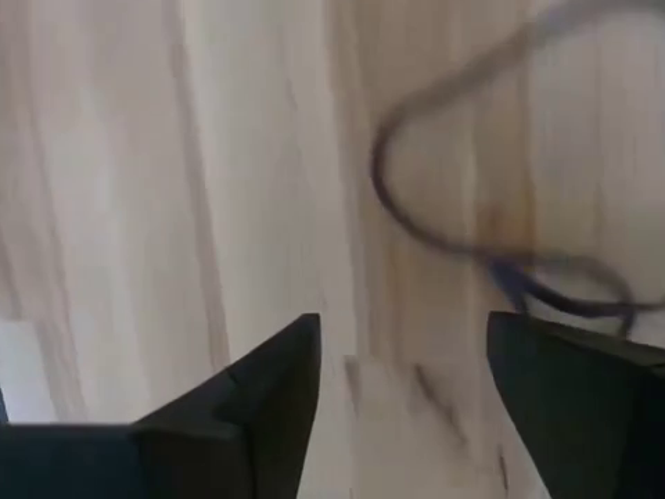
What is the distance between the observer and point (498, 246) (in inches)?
4.55

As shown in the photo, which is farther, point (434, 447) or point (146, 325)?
point (146, 325)

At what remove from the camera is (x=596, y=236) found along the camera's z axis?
10.6cm

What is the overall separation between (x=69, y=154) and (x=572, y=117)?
168mm

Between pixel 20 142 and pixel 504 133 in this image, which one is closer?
pixel 504 133

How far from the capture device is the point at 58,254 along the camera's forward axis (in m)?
0.183

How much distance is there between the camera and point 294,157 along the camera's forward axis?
0.440 ft

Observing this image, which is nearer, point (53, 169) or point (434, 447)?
point (434, 447)

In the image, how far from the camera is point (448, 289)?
0.403 ft

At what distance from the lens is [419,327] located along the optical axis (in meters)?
0.128

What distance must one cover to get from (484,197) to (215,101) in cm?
8.7

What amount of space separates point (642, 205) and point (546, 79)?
38mm

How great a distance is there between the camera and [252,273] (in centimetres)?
14.8

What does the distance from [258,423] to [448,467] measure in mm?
90

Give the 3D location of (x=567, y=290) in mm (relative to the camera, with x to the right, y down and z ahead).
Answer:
(60, 10, 111)

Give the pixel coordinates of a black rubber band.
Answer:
[568, 182]

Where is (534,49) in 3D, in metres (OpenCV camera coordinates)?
(0.048, -0.048, 0.104)

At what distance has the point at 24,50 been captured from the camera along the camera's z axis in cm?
16.9
